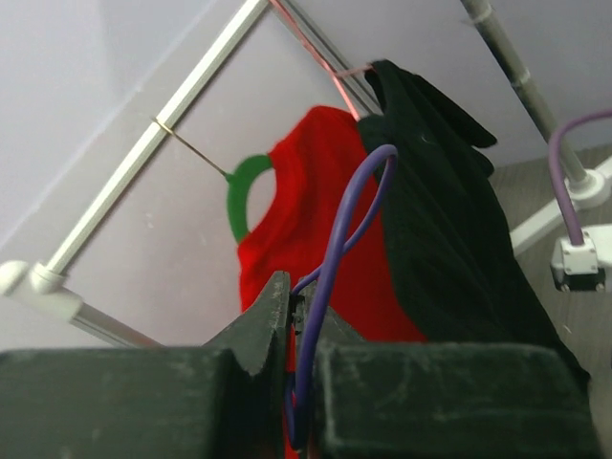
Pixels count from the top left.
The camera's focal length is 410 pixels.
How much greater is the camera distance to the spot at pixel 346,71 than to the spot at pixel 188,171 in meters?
0.187 meters.
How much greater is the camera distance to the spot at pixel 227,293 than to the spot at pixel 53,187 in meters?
0.120 meters.
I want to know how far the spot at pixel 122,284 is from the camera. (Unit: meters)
0.541 meters.
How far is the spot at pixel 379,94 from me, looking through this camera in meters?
0.505 meters.
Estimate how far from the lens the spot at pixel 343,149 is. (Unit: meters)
0.509 meters.
